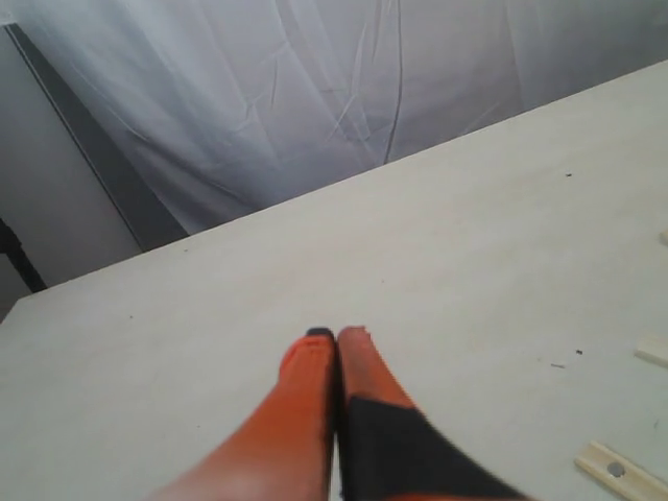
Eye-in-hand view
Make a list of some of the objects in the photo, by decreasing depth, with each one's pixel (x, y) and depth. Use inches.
1. white plastic curtain: [227, 110]; 31.4 in
2. wooden stick: [653, 350]; 12.5 in
3. wooden stick: [609, 468]; 10.3 in

